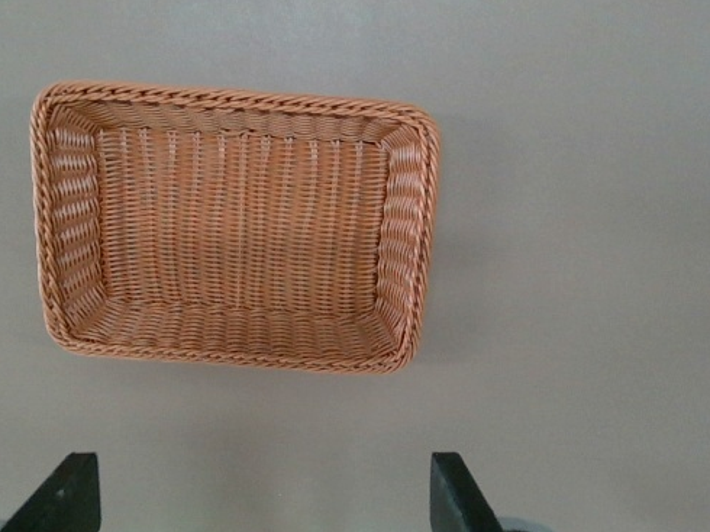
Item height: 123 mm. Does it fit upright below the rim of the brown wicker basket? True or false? false
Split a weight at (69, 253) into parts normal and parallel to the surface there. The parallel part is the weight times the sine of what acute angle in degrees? 70 degrees
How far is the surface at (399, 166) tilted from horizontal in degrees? 68 degrees
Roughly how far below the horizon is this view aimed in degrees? 74 degrees
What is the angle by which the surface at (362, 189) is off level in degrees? 0 degrees
